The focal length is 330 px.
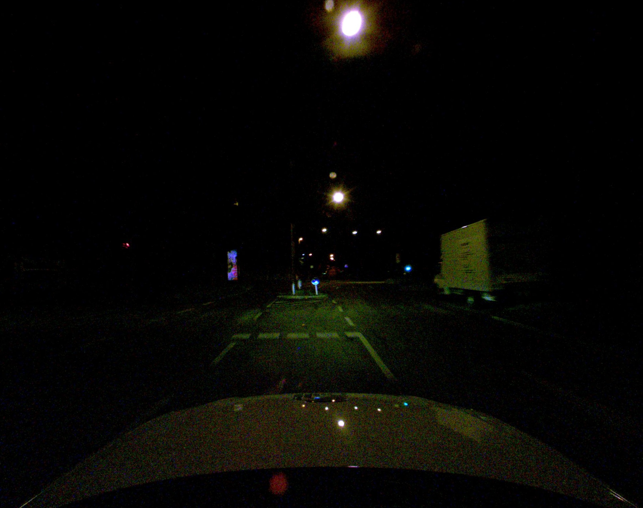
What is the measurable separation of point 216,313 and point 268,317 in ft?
8.14

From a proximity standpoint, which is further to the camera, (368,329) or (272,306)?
(272,306)

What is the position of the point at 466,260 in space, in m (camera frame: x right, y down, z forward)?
(5.31, 0.23, 12.08)

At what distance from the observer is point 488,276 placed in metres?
10.3

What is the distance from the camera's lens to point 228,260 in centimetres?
3658

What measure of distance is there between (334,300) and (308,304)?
1.76 metres

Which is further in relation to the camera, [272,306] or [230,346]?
[272,306]

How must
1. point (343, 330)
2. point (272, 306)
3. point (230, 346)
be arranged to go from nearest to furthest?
point (230, 346), point (343, 330), point (272, 306)

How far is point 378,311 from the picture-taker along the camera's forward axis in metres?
11.8

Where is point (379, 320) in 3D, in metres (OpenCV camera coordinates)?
(1.69, 1.93, 9.51)

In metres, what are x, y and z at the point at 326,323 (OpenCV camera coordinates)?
(0.14, 1.95, 9.22)

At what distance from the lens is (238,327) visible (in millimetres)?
8710

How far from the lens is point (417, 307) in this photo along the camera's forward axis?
12.6m

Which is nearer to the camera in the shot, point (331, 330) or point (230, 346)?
point (230, 346)

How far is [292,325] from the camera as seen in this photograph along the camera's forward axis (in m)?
9.04

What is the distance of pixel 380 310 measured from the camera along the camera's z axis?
39.4 ft

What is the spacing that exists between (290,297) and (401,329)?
35.6ft

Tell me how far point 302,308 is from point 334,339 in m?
6.16

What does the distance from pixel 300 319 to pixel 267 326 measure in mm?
1544

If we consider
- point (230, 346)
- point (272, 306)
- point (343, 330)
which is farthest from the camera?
point (272, 306)

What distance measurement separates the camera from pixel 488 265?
10372mm

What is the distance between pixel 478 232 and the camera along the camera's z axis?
11.0 meters

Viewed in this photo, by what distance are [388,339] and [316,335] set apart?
164cm
